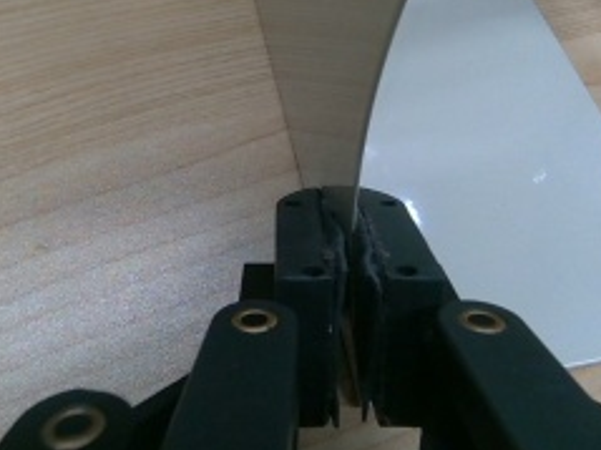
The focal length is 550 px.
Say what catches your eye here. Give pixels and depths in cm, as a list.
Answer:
- curved upright plate (333, 41): 8.5 cm

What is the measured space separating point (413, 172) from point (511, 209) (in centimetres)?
2.4

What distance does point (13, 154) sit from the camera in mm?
118

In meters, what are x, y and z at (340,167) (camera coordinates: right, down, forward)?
(0.006, -0.009, 0.088)

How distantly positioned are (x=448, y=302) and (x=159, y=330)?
5.6 centimetres

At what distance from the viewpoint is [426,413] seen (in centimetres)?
7.6

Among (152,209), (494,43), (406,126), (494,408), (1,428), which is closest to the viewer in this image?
(494,408)

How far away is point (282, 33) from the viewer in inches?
4.53

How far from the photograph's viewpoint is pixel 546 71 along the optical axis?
0.508ft

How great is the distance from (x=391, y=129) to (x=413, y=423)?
0.078 m

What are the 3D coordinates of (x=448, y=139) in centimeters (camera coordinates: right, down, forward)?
(3.7, -2.1, 13.7)

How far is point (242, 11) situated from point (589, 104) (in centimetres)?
9.9

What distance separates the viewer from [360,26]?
76mm

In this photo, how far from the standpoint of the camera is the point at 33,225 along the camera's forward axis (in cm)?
11.0

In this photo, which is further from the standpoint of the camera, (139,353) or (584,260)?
(584,260)

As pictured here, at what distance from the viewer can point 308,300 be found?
0.076 m

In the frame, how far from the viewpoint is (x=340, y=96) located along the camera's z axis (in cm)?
8.5

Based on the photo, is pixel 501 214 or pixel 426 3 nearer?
pixel 501 214
